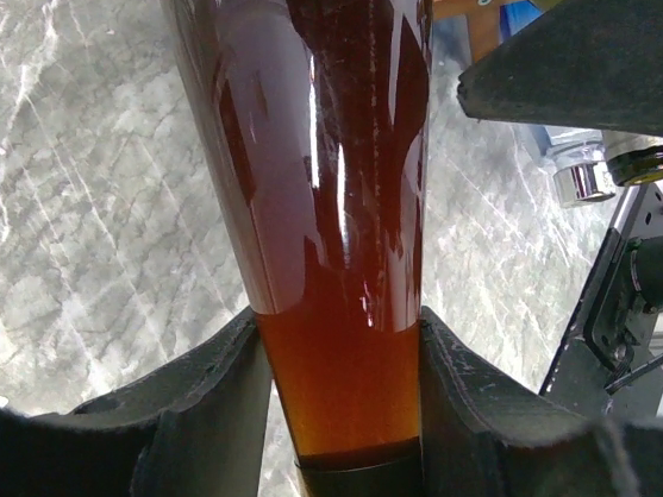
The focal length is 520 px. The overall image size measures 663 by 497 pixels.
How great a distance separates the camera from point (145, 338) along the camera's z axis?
0.792 feet

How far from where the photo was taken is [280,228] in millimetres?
109

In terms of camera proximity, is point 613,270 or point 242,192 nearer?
point 242,192

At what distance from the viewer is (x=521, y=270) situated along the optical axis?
0.374 m

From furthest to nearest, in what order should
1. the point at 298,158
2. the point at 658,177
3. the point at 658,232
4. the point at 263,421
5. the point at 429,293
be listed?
the point at 658,232 → the point at 429,293 → the point at 658,177 → the point at 263,421 → the point at 298,158

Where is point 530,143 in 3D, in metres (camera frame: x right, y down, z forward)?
(0.162, -0.086, 0.408)

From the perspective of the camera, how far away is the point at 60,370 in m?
0.223

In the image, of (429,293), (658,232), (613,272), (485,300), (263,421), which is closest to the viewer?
(263,421)

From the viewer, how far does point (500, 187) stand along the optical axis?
38.0 cm

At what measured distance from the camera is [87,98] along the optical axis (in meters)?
0.250

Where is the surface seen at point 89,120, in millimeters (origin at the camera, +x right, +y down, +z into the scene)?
(-112, -60, 249)

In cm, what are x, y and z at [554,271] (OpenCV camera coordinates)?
(17.5, 1.8, 39.2)

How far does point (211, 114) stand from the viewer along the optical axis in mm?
114

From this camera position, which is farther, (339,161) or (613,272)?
(613,272)

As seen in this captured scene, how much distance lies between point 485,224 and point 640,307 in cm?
18.0

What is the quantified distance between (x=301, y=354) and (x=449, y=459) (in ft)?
0.129

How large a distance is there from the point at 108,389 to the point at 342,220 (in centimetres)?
17.2

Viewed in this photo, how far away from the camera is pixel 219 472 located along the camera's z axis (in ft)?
0.299

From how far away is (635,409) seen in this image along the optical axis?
405 mm

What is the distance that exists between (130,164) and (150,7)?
0.088 metres

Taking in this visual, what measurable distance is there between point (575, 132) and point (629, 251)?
7.49 inches

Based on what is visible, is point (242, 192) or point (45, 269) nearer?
point (242, 192)
